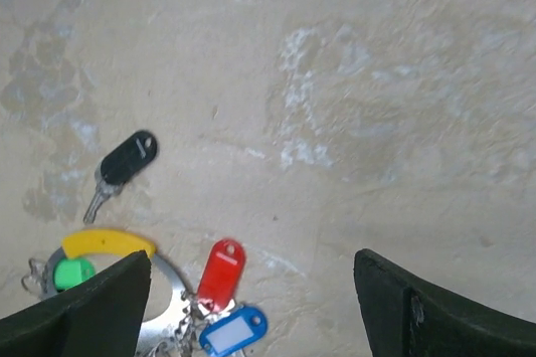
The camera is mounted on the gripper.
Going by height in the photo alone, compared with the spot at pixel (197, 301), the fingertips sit higher.
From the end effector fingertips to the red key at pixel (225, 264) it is 97 millimeters.
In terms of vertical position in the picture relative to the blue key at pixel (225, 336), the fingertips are further up.
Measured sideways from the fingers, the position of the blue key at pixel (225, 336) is 14 millimeters to the left.
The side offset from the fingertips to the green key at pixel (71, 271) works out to 132 millimeters to the left.
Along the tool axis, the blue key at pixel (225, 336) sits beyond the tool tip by 13 millimeters.
